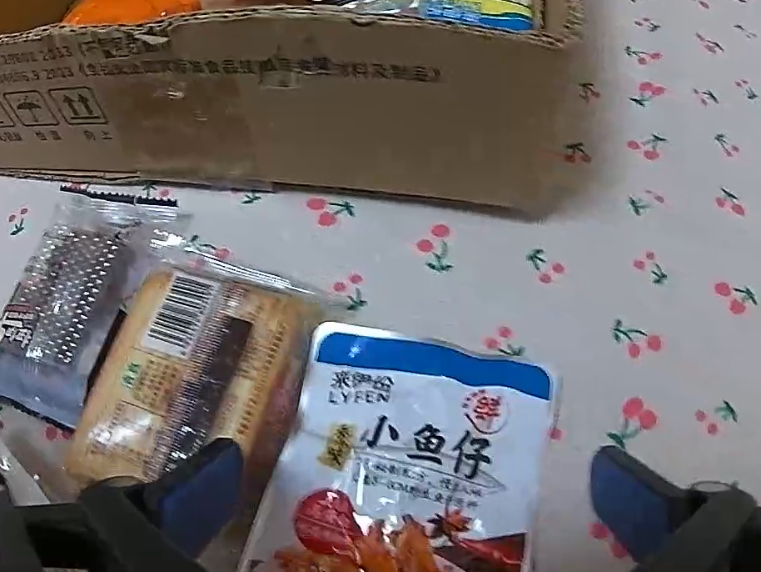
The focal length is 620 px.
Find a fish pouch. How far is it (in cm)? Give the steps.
Pixel: (400, 498)
Opposite edges: (275, 470), (533, 520)
Size in the image = sqrt((533 - 275)**2 + (520 - 470)**2) = 263 px
True size ~ 7.4 cm
Depth = focal length * true size / size in the image = 620 * 7.4 / 263 = 17.4 cm
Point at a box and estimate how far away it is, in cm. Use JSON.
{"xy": [308, 95], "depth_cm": 17.2}
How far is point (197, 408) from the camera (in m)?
0.162
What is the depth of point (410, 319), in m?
0.196
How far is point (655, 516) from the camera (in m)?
0.099
